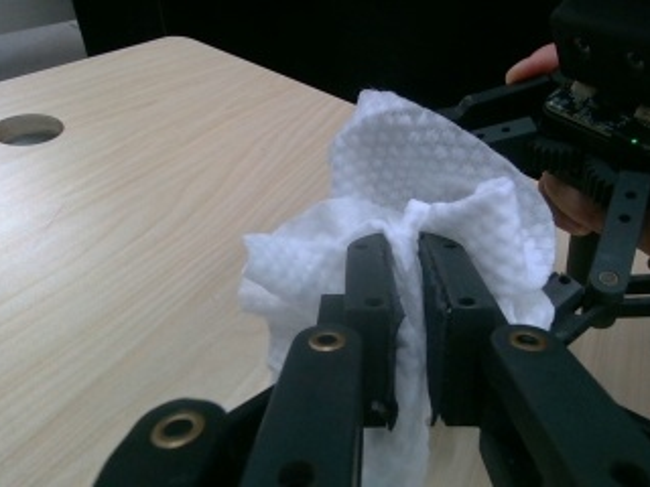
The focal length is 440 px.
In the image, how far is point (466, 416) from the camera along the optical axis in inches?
3.03

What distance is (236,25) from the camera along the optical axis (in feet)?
3.38

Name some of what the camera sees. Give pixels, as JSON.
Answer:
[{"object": "white wipe", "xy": [415, 191]}]

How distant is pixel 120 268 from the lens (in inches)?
11.25

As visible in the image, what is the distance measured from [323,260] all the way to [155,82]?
1.424ft

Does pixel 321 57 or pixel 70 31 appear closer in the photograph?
pixel 321 57

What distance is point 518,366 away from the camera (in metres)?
0.06

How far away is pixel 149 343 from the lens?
25.0 centimetres

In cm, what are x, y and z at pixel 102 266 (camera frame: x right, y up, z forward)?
(-13.8, -1.5, 28.6)

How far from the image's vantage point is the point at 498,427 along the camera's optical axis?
69mm

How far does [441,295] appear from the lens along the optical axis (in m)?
0.08

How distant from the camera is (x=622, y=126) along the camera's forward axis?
141 millimetres

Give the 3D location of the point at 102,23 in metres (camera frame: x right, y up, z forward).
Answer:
(-0.598, 0.596, 1.234)

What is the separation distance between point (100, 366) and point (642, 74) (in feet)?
0.88

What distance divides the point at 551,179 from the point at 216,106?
1.173ft

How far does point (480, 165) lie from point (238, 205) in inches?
10.22

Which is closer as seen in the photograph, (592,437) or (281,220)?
(592,437)

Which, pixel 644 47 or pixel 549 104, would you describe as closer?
pixel 644 47
